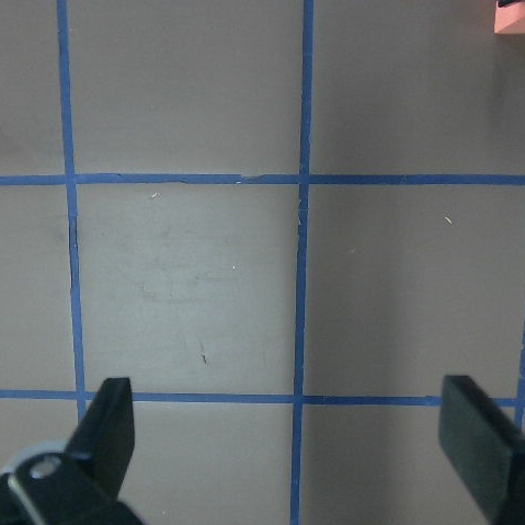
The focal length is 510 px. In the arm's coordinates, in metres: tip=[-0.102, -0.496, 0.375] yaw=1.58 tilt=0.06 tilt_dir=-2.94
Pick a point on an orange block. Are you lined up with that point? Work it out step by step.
Orange block: at (516, 21)
Going straight down, the gripper lands at: (272, 244)
Offset right in the picture ≈ 0.218 m
Offset up in the picture ≈ 0.201 m
Picture right, in the arm's axes = (cos(yaw), sin(yaw)) = (cos(1.58), sin(1.58)) = (-0.009, 1.000)
Picture up, in the arm's axes = (-sin(yaw), cos(yaw)) = (-1.000, -0.009)
Move = offset right × picture right + offset up × picture up = 0.218 × (-0.009, 1.000) + 0.201 × (-1.000, -0.009) = (-0.203, 0.216) m
New position = tip + move = (-0.102, -0.496) + (-0.203, 0.216) = (-0.305, -0.280) m
Distance to move = √((-0.203)² + 0.216²) = 0.296 m
Lined up (within 0.02 m)? 0.296 ≥ 0.02, so no
